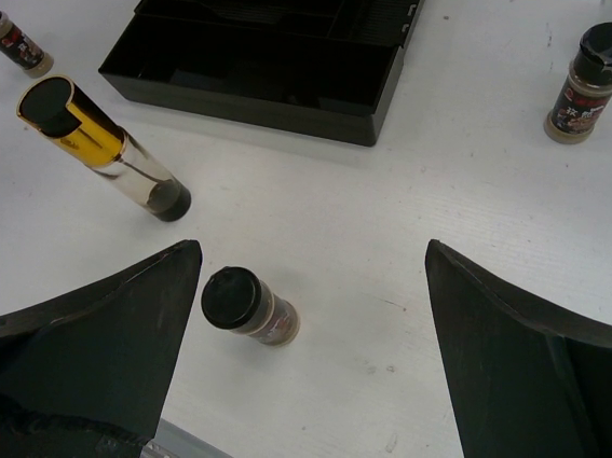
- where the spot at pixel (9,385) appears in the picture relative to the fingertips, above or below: Below.
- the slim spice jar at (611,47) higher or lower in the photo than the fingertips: Higher.
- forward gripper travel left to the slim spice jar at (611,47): 19.1 centimetres.
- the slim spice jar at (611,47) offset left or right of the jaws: 20.3 centimetres to the right.
